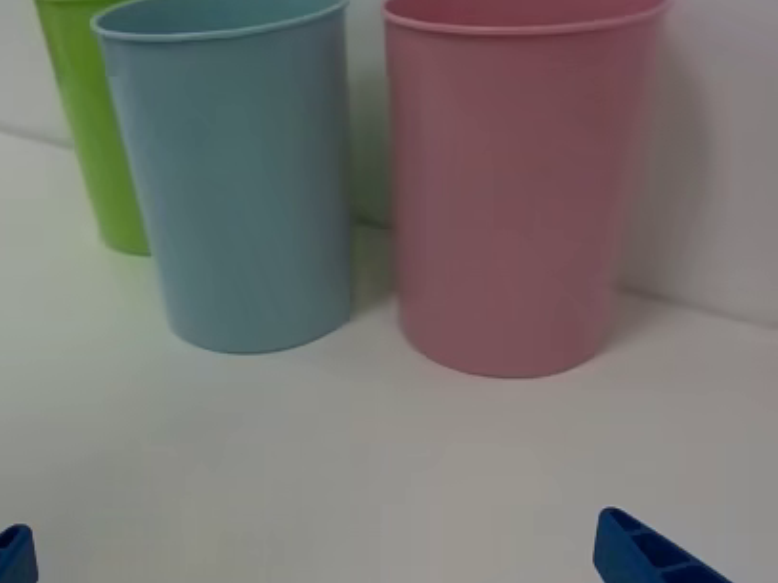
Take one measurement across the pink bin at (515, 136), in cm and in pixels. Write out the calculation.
Actual span ≈ 13.8 cm
Edge pixels: (394, 175), (631, 175)
Span in the image = 631 - 394 = 237 px
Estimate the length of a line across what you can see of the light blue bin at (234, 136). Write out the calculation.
Actual span ≈ 13.9 cm
Edge pixels: (131, 171), (344, 166)
Span in the image = √((344 - 131)² + (171 - 166)²) = 213 px
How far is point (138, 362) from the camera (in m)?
0.54
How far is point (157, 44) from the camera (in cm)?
41.7
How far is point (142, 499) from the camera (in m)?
0.42
